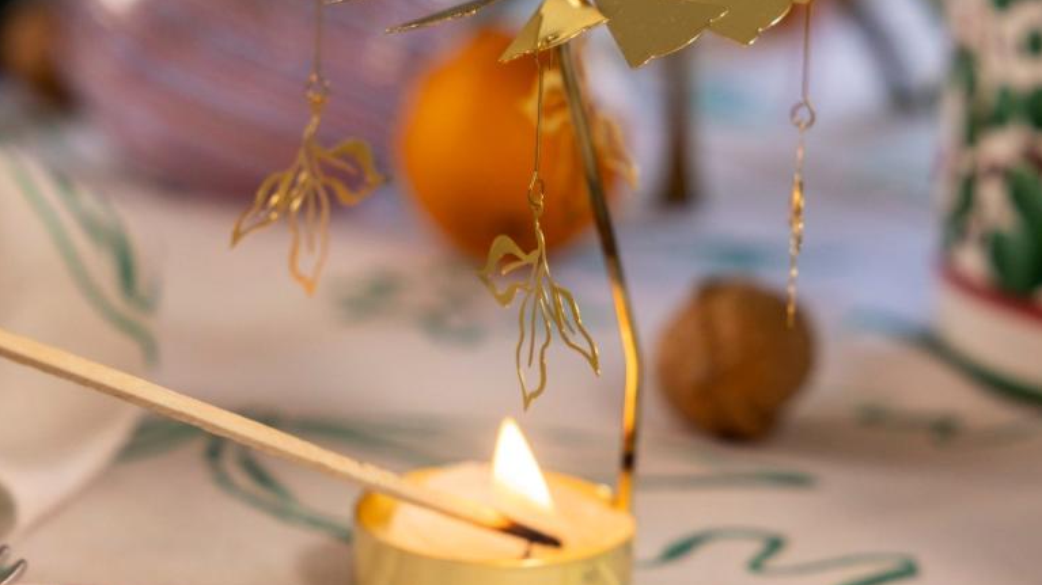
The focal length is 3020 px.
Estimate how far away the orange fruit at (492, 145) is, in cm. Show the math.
Edges: (416, 80), (589, 229)
Real span ≈ 5.1 cm
Span in the image = √((589 - 416)² + (229 - 80)²) = 228 px
Distance from the camera = focal length × real span / span in the image = 3020 × 5.1 / 228 = 67.6 cm
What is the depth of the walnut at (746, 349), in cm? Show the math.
Edges: (735, 277), (735, 441)
Real span ≈ 3.1 cm
Span in the image = 441 - 277 = 164 px
Distance from the camera = focal length × real span / span in the image = 3020 × 3.1 / 164 = 57.1 cm
